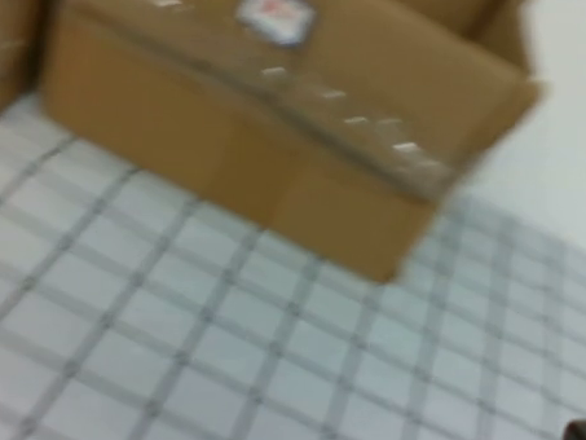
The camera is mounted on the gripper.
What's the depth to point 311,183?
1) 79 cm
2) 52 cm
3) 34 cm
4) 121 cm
2
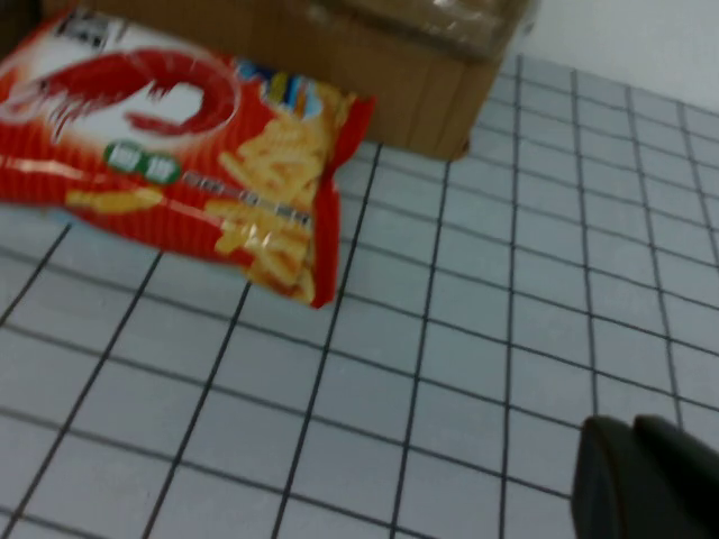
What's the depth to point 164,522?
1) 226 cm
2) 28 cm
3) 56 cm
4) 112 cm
2
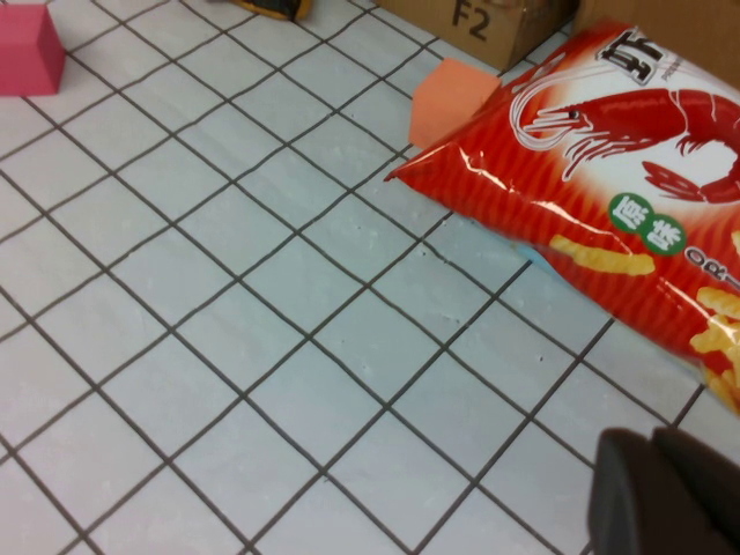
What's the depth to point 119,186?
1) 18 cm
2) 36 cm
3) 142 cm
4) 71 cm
2
